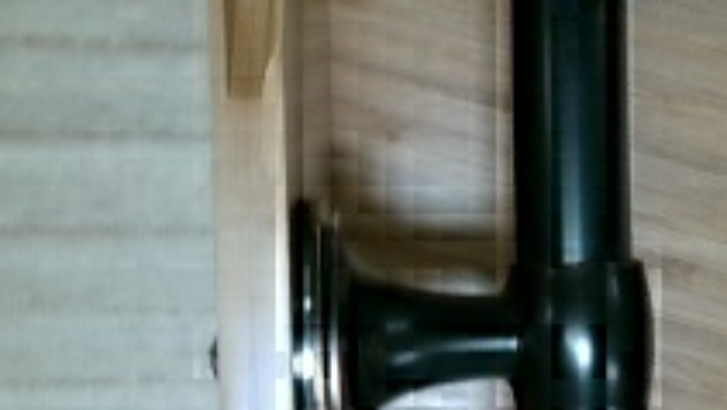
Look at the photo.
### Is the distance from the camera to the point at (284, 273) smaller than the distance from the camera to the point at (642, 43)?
yes

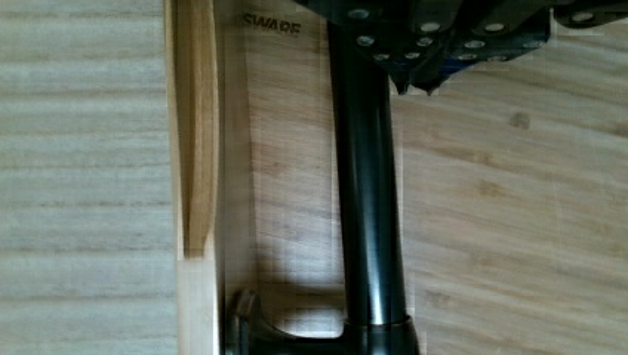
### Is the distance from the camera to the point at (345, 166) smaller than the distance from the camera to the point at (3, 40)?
yes

